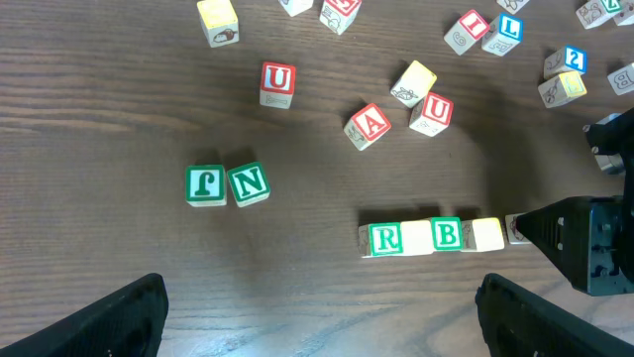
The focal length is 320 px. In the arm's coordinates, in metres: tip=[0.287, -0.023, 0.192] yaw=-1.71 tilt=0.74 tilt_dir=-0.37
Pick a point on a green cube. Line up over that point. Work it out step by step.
Green cube: at (205, 183)
Spot straight below the gripper: (271, 273)
Error right in the picture: about -0.058 m
Error up in the picture: about 0.071 m
Picture right, in the arm's axes = (cos(yaw), sin(yaw)) = (cos(-1.71), sin(-1.71)) = (-0.139, -0.990)
Picture up, in the arm's axes = (-sin(yaw), cos(yaw)) = (0.990, -0.139)
Move = error right * picture right + error up * picture up = -0.058 * (-0.139, -0.990) + 0.071 * (0.990, -0.139) = (0.078, 0.048) m
Target = tip + move = (0.287, -0.023) + (0.078, 0.048) = (0.365, 0.025) m
Length of the move = sqrt(0.078^2 + 0.048^2) = 0.092 m
Already lined up (within 0.02 m)? 0.092 >= 0.02, so no
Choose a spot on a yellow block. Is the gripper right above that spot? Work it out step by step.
Yellow block: at (571, 77)
Spot straight below the gripper: (271, 273)
Error right in the picture: about 0.329 m
Error up in the picture: about 0.219 m
Picture right, in the arm's axes = (cos(yaw), sin(yaw)) = (cos(-1.71), sin(-1.71)) = (-0.139, -0.990)
Picture up, in the arm's axes = (-sin(yaw), cos(yaw)) = (0.990, -0.139)
Move = error right * picture right + error up * picture up = 0.329 * (-0.139, -0.990) + 0.219 * (0.990, -0.139) = (0.171, -0.356) m
Target = tip + move = (0.287, -0.023) + (0.171, -0.356) = (0.458, -0.379) m
Length of the move = sqrt(0.171^2 + (-0.356)^2) = 0.395 m
Lined up (within 0.02 m)? 0.395 >= 0.02, so no
